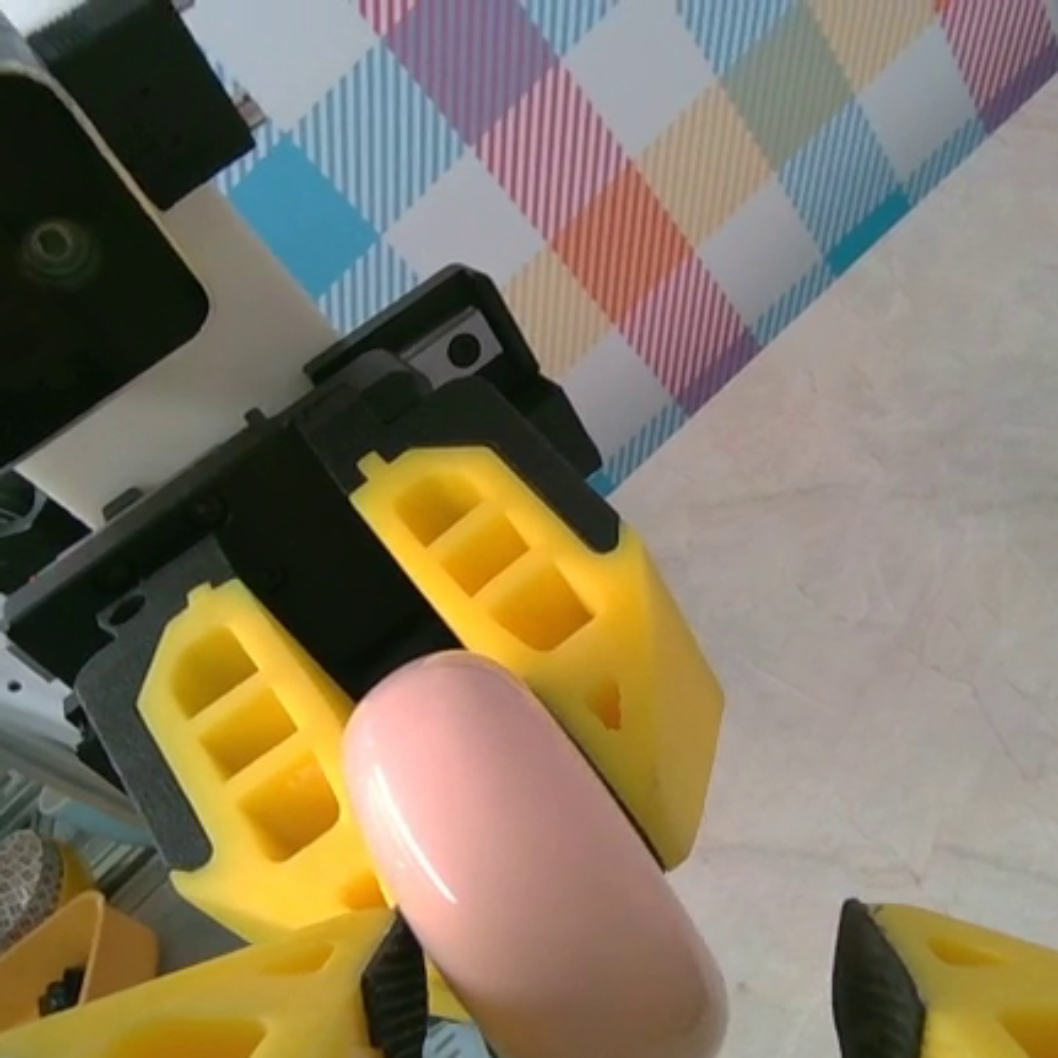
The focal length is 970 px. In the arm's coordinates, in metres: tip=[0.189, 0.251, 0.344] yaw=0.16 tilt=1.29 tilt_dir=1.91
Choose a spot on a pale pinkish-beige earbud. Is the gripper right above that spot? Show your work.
Pale pinkish-beige earbud: at (519, 872)
Spot straight below the gripper: (629, 956)
Gap right in the image ≈ 0.000 m
Gap up in the image ≈ 0.001 m
Image right, in the arm's axes = (cos(yaw), sin(yaw)) = (cos(0.16), sin(0.16)) = (0.987, 0.159)
Image up, in the arm's axes = (-sin(yaw), cos(yaw)) = (-0.159, 0.987)
Move = gap right × image right + gap up × image up = 0.000 × (0.987, 0.159) + 0.001 × (-0.159, 0.987) = (0.000, 0.001) m
Target = tip + move = (0.189, 0.251) + (0.000, 0.001) = (0.189, 0.252) m
Distance to move = √(0.000² + 0.001²) = 0.001 m
Lined up (within 0.02 m)? 0.001 < 0.02, so yes
